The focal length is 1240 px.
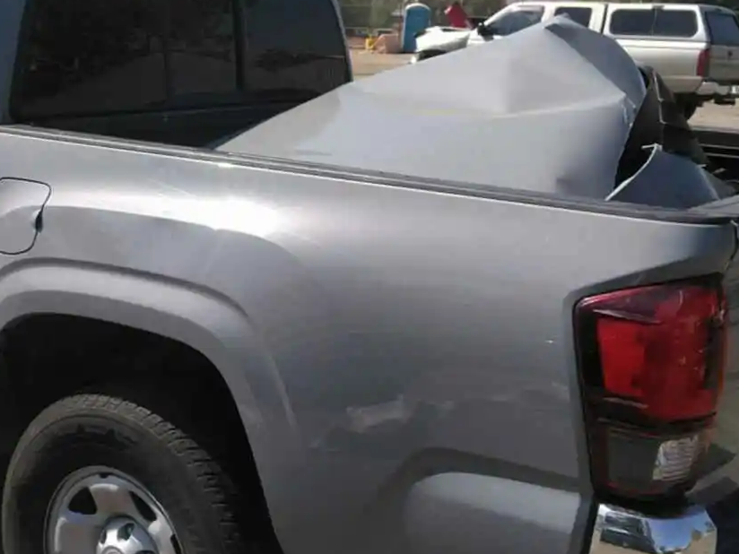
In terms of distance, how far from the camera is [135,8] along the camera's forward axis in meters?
3.95

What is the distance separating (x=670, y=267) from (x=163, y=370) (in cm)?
133

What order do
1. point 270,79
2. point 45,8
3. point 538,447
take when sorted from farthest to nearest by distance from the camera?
point 270,79 > point 45,8 > point 538,447

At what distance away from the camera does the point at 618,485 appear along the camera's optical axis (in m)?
2.46

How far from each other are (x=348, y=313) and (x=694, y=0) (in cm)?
6733

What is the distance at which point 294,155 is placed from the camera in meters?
3.35

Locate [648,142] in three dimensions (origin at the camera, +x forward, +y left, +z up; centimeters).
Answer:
(337, -71, 35)

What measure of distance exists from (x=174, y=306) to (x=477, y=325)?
757 millimetres

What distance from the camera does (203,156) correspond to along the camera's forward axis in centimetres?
292

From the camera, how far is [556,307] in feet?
7.96

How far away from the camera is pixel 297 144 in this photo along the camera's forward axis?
135 inches

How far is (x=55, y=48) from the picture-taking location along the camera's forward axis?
12.0 ft

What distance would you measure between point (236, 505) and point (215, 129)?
1734 millimetres

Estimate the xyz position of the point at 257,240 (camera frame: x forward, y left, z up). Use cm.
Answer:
(274, 25, 8)

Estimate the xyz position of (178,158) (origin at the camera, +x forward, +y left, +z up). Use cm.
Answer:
(294, 46, 28)

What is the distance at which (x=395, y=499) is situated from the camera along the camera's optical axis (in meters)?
2.65

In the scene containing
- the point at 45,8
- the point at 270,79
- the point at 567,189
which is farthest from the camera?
the point at 270,79

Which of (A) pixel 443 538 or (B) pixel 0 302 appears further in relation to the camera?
(B) pixel 0 302

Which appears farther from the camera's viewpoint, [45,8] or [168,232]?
[45,8]

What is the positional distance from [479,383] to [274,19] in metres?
2.42

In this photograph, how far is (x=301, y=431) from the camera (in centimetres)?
271

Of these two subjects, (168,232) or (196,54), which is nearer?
(168,232)

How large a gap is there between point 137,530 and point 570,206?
139 centimetres
